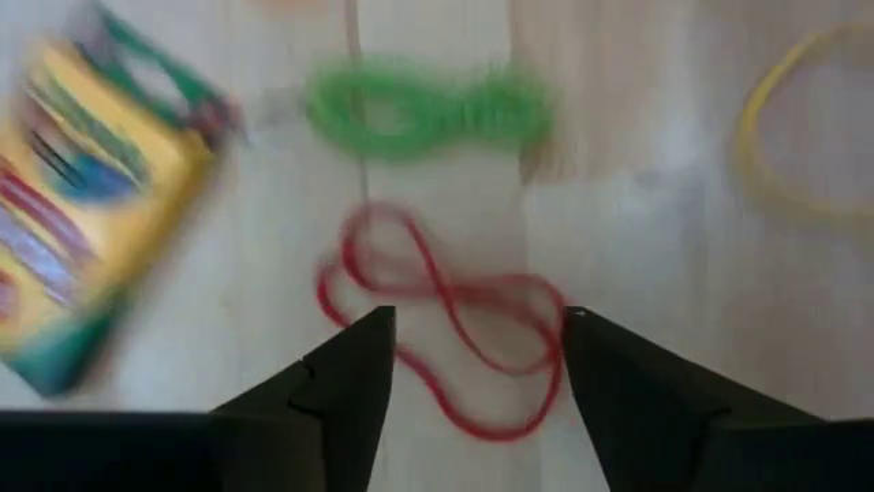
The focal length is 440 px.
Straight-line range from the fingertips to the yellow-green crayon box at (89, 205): 5 in.
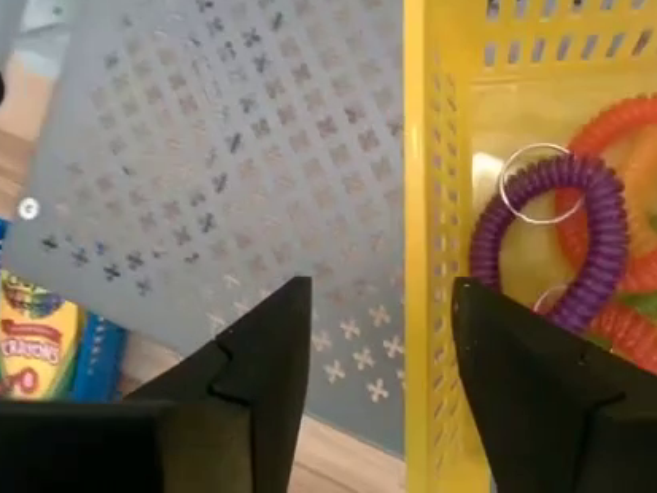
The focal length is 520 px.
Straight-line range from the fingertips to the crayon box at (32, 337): 13 in.
